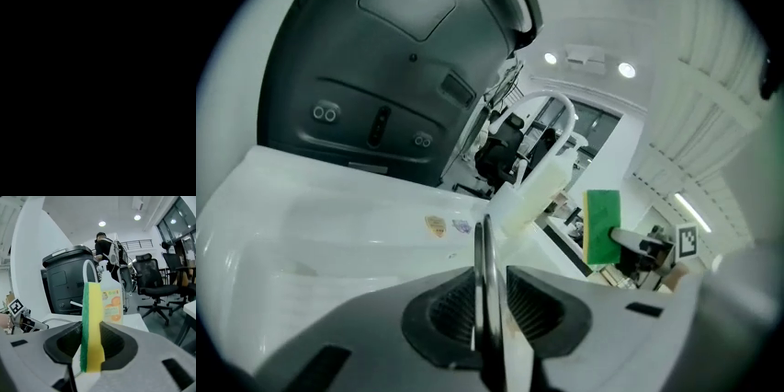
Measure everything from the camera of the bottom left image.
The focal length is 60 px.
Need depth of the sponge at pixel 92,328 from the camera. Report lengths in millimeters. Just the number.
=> 97
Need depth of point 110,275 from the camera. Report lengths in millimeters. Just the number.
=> 239
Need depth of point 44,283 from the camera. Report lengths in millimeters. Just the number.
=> 710
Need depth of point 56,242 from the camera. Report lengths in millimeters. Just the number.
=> 1753
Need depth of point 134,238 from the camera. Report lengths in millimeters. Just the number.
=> 4094
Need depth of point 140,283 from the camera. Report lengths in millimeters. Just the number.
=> 1006
